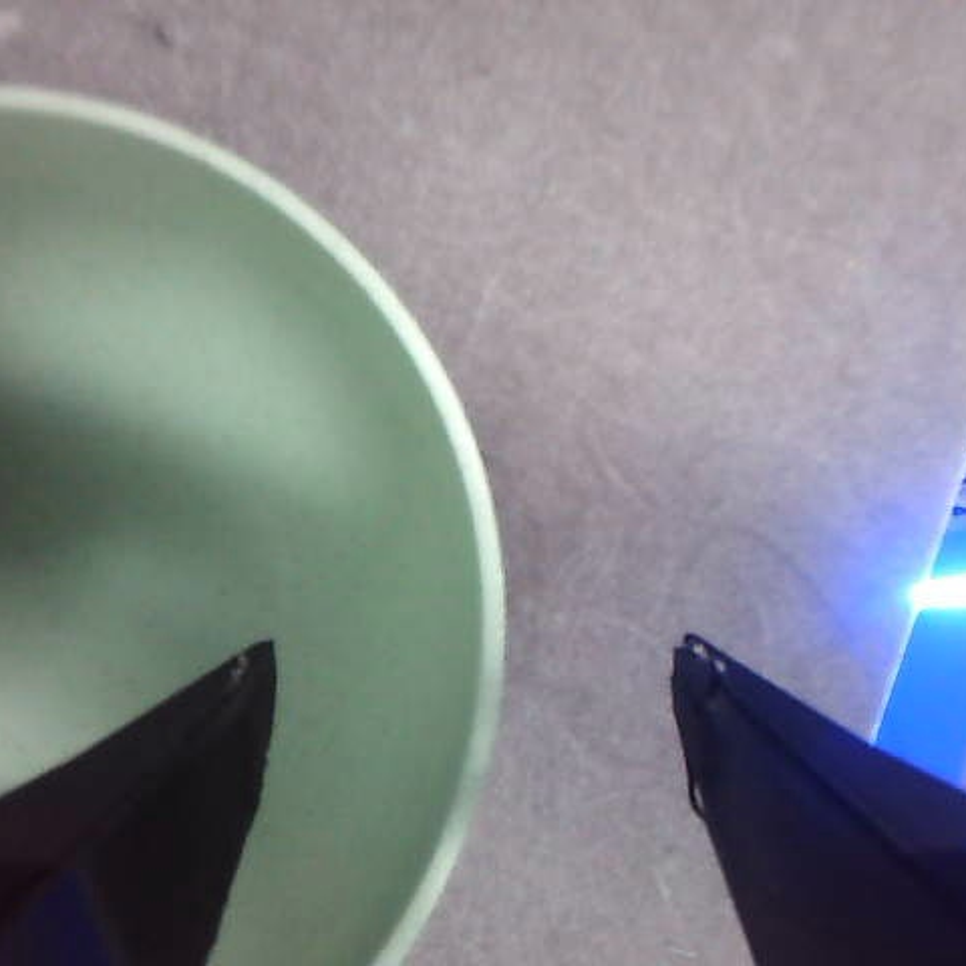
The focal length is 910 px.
Is the green bowl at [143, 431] beyond where the jaws end up after a 110 millimetres advance along their pointing direction? Format: JSON
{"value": false}
Does aligning the hand with the green bowl involve moving right? Format: JSON
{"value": false}
Looking at this wrist-camera photo, should the end effector go up or down to be pointed right at the green bowl? Format: JSON
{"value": "up"}
